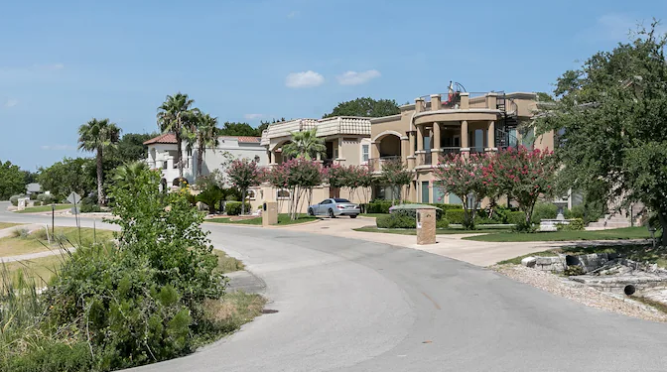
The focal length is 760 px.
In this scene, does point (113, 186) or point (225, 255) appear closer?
point (113, 186)

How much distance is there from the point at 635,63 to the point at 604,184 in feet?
12.4

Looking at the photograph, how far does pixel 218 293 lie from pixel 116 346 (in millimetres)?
2877

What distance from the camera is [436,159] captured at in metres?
49.1

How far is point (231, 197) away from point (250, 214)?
699cm

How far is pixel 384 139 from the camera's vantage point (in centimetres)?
5824

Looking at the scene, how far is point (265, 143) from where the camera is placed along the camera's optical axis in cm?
7084

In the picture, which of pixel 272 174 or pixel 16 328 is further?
pixel 272 174

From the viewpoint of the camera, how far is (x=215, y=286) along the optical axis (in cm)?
1409

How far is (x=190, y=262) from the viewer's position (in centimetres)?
1375

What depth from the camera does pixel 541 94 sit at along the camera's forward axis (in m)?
28.2

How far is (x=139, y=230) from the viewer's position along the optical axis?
44.1 feet

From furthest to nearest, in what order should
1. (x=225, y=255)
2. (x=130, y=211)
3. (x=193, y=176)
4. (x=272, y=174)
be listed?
(x=193, y=176) > (x=272, y=174) > (x=225, y=255) > (x=130, y=211)

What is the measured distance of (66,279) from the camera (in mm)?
11858

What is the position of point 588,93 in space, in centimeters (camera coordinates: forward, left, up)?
(2411, -807, 293)

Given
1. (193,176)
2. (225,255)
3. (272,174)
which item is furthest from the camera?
(193,176)

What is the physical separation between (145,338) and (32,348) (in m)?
1.60

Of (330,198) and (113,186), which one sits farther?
(330,198)

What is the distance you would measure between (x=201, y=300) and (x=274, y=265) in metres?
11.9

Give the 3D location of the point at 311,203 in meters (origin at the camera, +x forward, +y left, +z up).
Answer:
(58.76, 1.74, -1.37)

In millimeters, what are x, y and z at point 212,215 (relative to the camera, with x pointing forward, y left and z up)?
(61364, 9745, -2394)

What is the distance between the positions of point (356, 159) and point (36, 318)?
1932 inches

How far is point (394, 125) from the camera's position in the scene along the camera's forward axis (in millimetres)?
55649
